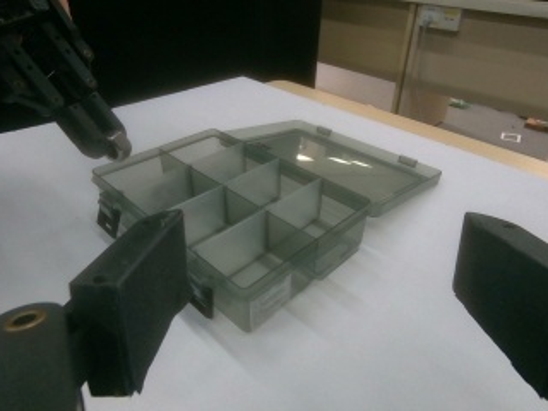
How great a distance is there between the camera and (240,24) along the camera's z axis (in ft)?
3.443

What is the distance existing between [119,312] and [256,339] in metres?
0.177

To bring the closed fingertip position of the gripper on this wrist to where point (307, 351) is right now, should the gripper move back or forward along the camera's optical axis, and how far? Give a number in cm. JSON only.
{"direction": "forward", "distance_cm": 10.9}

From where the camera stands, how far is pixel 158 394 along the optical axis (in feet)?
0.655

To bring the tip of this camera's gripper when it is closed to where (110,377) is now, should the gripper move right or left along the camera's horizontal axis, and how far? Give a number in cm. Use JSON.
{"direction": "left", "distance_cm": 4.2}

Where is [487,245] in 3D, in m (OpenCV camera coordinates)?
(0.050, 0.009, 0.085)

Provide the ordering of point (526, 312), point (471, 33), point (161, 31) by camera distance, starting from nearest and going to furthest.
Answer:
point (526, 312), point (161, 31), point (471, 33)

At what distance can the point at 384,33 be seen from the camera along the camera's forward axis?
1.637 m

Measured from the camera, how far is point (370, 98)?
2321 mm

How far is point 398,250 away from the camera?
29.5cm

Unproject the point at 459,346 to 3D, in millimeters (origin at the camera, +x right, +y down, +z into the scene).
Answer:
(113, 86, 222)

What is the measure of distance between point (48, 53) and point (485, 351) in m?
0.347

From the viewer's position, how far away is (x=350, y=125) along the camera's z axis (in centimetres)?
49.9

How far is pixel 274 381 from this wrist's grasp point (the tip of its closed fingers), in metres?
0.131

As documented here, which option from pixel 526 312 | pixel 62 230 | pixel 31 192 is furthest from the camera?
pixel 31 192

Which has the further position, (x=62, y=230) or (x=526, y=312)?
(x=62, y=230)

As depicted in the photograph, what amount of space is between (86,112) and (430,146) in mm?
373

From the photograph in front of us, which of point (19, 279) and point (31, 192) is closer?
point (19, 279)

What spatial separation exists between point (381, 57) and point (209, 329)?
68.39 inches

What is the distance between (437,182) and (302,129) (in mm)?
185

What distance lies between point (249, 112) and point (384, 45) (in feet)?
4.520

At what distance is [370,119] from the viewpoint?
0.573 meters

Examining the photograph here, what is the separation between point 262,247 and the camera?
0.284 metres

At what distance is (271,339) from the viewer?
22.8 cm

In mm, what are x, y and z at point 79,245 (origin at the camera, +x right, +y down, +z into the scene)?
(-154, 32, 300)

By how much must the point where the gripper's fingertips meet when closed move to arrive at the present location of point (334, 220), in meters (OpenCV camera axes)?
(0.039, 0.006, 0.204)

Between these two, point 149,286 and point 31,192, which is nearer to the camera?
point 149,286
